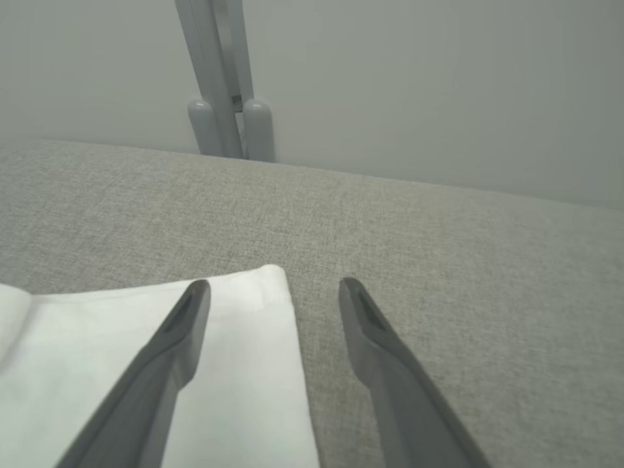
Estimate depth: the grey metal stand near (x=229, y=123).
0.472 meters
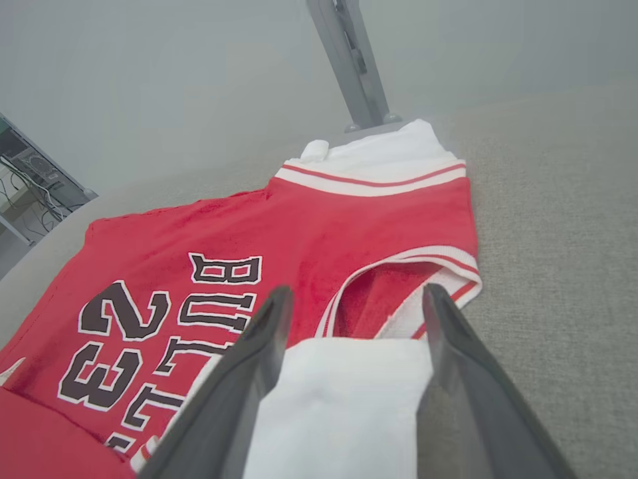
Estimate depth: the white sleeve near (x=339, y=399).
0.120 meters
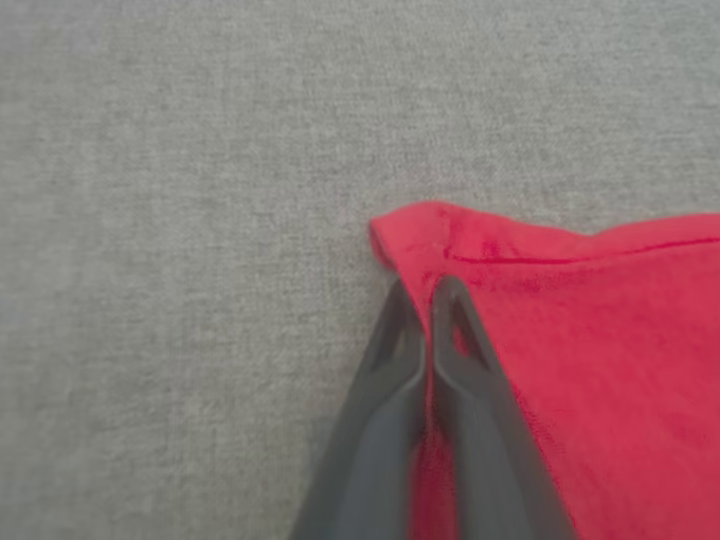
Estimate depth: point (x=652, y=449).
0.086 meters
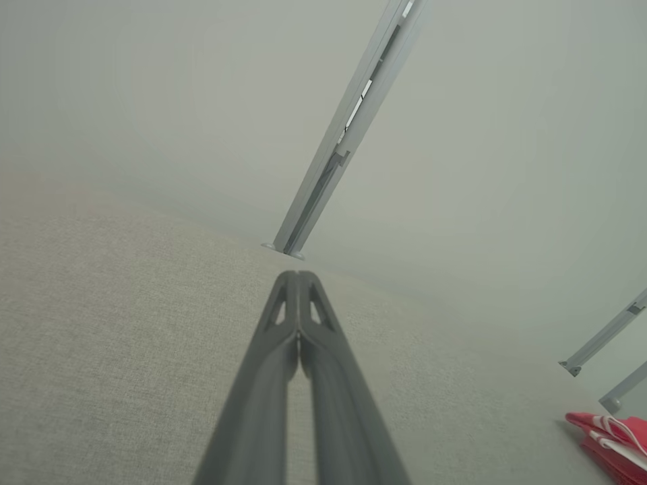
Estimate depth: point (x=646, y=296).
0.957 meters
